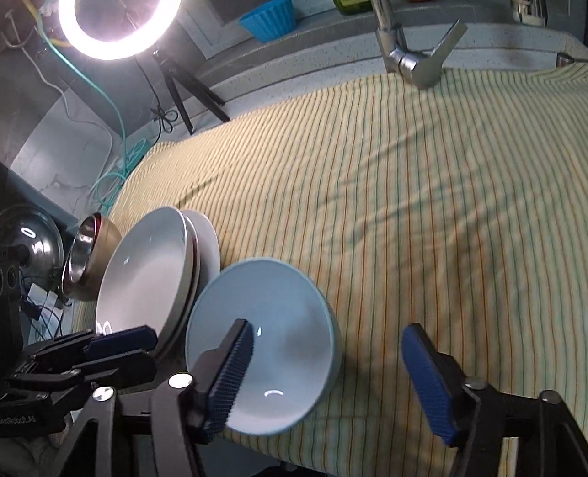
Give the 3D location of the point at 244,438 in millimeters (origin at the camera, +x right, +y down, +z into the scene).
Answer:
(-45, 160, 184)

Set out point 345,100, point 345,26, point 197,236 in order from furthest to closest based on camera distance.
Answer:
point 345,26, point 345,100, point 197,236

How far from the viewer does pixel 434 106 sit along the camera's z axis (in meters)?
0.251

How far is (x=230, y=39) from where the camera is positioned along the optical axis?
1.758 feet

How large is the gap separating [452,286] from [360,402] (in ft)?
0.334

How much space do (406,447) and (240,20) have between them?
26.26 inches

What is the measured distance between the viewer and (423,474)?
11.7 centimetres

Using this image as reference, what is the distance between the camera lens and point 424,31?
34.0 cm

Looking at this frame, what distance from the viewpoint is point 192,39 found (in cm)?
53.6

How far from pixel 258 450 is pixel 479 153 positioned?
1.032 ft

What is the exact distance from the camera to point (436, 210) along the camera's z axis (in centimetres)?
20.0

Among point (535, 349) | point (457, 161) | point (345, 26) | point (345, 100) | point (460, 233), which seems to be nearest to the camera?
point (535, 349)

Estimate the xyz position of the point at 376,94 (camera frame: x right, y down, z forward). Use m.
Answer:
(0.095, -0.176, 0.299)

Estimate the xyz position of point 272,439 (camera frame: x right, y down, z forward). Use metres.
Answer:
(-0.021, 0.151, 0.174)

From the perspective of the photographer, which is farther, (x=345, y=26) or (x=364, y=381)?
(x=345, y=26)

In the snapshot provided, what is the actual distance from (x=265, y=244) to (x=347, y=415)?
0.163m

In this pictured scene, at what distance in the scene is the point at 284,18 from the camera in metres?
0.407

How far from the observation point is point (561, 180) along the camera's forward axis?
0.500 feet

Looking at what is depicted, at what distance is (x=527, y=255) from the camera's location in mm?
150

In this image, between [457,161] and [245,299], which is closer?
[245,299]

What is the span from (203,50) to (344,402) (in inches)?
29.72

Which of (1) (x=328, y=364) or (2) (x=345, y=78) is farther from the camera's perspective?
(2) (x=345, y=78)

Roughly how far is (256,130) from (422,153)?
23.1cm
